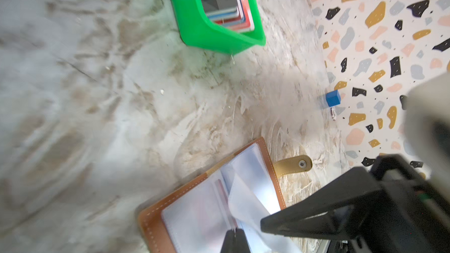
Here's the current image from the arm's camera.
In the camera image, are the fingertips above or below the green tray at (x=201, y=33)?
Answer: Below.
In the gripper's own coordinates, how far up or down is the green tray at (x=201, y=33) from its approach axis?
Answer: 10.0 centimetres up.
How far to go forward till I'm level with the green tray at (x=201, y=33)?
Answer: 10.7 centimetres.
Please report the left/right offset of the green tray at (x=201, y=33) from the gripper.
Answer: 2.9 centimetres left.
